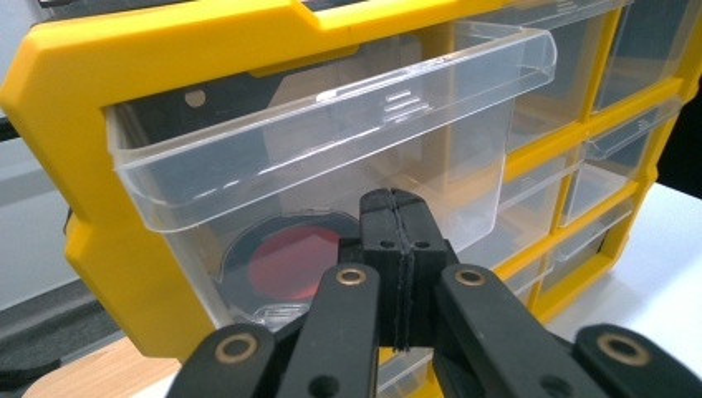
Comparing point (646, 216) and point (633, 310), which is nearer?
point (633, 310)

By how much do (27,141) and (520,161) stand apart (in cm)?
21.4

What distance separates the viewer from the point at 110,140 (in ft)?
0.268

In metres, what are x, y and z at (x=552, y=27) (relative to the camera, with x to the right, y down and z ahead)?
(0.088, -0.076, 0.157)

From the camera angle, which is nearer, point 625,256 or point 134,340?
point 134,340

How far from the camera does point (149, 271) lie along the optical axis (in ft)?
0.352

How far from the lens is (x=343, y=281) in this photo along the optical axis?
74 mm

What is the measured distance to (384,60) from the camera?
12.7cm

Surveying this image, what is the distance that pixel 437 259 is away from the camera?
8.3 cm

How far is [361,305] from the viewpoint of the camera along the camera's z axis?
0.215ft

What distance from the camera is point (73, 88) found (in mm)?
79

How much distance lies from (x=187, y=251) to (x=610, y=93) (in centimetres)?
26.5

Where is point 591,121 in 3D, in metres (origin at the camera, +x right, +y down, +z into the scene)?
(0.157, -0.051, 0.234)

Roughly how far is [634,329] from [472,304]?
0.384m

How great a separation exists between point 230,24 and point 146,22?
1.9 cm

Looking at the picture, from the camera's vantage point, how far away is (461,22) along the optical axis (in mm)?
131

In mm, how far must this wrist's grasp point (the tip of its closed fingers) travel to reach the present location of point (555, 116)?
162

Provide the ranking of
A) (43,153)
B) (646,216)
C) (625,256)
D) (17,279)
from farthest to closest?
(17,279) → (646,216) → (625,256) → (43,153)

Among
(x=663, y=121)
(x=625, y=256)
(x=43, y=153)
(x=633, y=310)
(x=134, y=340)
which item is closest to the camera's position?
(x=43, y=153)

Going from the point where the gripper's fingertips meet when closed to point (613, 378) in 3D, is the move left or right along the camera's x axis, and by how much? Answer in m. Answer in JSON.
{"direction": "right", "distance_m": 0.028}

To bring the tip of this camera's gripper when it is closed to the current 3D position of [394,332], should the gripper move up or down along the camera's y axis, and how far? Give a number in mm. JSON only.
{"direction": "down", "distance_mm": 25}

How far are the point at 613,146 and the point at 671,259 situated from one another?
258 millimetres

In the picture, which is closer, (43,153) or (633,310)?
(43,153)

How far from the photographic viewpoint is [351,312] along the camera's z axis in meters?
0.064

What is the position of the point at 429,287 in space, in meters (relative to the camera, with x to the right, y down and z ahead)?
(0.018, 0.021, 0.084)

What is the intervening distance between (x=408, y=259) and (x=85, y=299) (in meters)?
1.604

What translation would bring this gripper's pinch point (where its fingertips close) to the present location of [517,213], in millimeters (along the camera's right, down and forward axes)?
(101, 2, 126)
